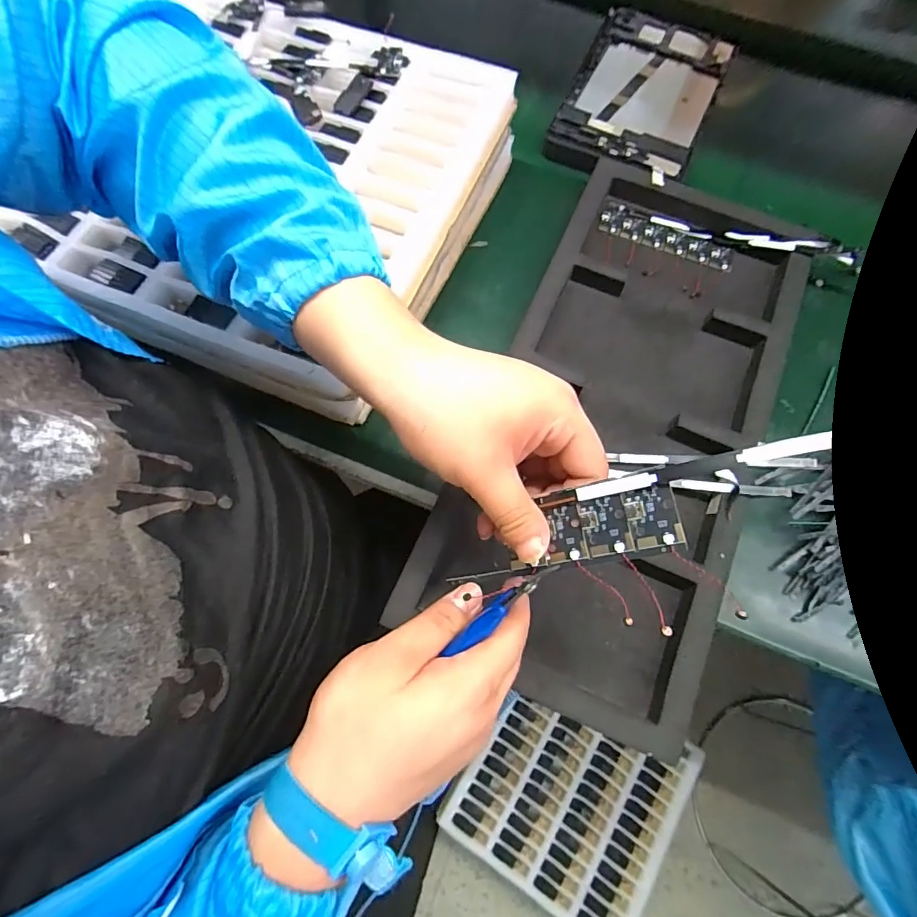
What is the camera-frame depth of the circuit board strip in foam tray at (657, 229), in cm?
47.1
